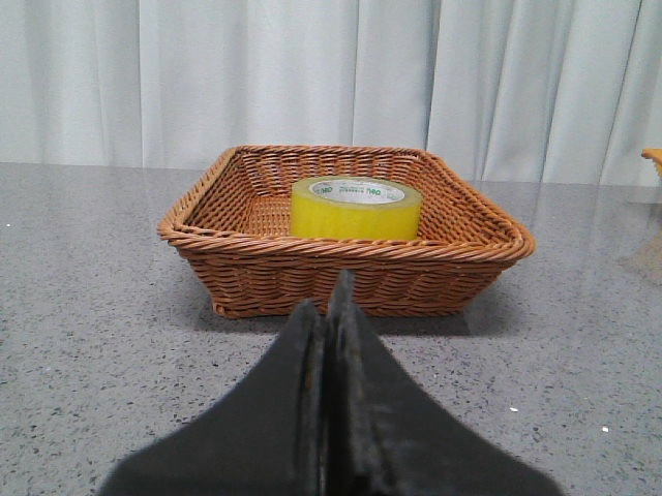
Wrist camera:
Q: Between the surface at column 18, row 420 and the surface at column 254, row 362, which is further from where the shot was taken?
A: The surface at column 254, row 362.
Q: how about the surface at column 577, row 50, is it farther than 1 m from the camera
A: No.
Q: Say the depth of the surface at column 0, row 222.
A: 0.521 m.
Q: Give the depth of the surface at column 31, row 428 relative to the camera.
A: 0.240 m.
Q: What's the camera's distance to the surface at column 226, row 341?
A: 0.318 m.
Q: Let me know the depth of the surface at column 350, row 106.
A: 0.756 m.
